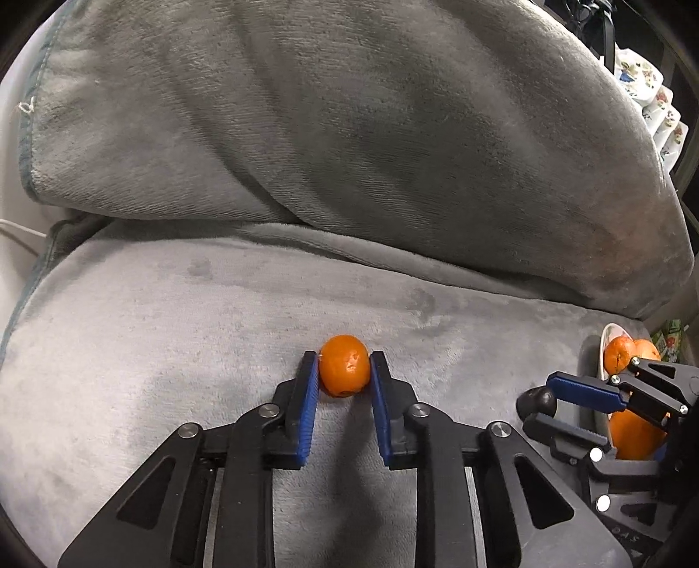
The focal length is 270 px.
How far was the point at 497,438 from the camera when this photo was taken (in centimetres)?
6.1

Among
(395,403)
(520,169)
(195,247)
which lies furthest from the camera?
(195,247)

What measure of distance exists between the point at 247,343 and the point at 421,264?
12.0cm

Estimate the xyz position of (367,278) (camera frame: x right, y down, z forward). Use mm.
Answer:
(14, -7, 163)

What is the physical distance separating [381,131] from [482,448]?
5.16 inches

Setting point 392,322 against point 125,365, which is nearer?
point 125,365

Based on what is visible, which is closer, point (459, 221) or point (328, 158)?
point (328, 158)

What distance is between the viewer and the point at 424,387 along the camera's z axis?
0.417 feet

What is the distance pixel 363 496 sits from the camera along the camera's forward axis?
89mm

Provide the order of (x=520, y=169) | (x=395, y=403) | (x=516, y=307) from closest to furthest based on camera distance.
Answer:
1. (x=395, y=403)
2. (x=520, y=169)
3. (x=516, y=307)

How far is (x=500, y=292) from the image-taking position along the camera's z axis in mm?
189

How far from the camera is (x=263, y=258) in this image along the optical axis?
152 millimetres

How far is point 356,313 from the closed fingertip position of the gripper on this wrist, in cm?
2.7

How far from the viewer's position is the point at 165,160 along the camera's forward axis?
0.109 metres

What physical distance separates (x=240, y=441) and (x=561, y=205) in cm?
19.6

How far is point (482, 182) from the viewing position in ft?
0.396

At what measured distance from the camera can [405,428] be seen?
74mm

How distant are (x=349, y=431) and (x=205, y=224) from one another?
14.3 cm

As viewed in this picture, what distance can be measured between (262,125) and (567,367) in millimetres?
269

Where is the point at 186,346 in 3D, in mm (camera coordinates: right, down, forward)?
(-74, 26, 109)

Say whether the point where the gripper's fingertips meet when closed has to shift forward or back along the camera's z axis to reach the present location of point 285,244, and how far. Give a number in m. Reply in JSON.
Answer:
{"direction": "forward", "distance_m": 0.033}

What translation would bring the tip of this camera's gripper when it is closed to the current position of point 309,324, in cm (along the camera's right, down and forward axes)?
(-1.7, -1.7, 0.4)

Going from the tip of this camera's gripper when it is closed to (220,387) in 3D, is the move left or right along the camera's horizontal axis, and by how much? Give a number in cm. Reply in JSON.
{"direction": "left", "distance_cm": 5.4}

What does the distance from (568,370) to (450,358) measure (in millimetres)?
125

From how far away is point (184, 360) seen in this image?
105 millimetres

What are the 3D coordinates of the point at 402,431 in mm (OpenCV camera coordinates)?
(18, 43, 73)
